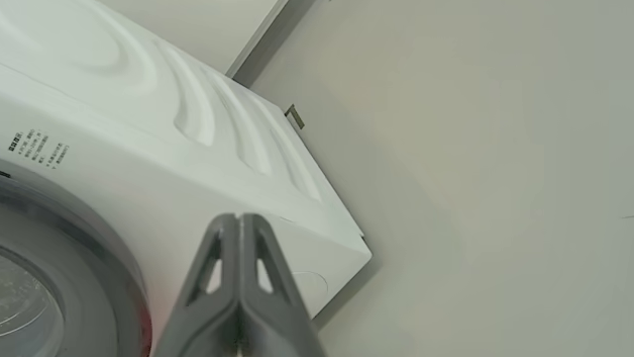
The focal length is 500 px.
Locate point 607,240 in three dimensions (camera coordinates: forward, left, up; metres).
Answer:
(0.504, -0.263, -0.059)

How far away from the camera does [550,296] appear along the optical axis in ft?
1.670

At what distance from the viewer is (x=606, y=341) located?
18.06 inches

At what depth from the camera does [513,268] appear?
549 millimetres

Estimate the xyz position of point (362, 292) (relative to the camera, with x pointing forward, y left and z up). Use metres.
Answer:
(0.674, -0.059, -0.154)

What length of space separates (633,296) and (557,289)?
0.061 metres

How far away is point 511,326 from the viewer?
52.0 cm

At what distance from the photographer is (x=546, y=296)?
1.678 feet

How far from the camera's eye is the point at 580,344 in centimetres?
47.0

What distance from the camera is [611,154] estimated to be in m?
0.542

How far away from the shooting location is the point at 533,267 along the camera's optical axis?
0.536m

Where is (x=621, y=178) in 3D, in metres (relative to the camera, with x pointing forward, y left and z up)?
(0.523, -0.283, -0.002)

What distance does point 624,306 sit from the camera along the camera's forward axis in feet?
1.521
